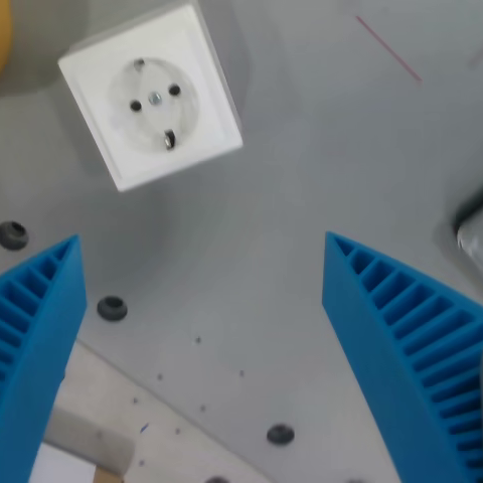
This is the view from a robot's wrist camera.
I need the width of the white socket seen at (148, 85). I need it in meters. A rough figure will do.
0.06 m.
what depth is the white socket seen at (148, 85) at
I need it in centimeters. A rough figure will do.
27 cm.
